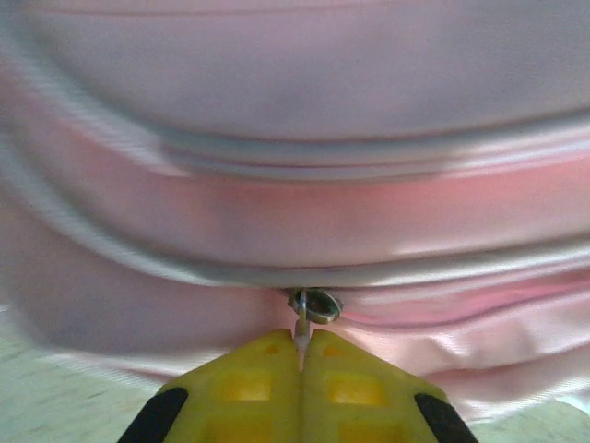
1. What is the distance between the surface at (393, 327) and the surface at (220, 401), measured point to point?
89 mm
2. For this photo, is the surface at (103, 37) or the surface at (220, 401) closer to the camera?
the surface at (220, 401)
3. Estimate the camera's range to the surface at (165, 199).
109 mm
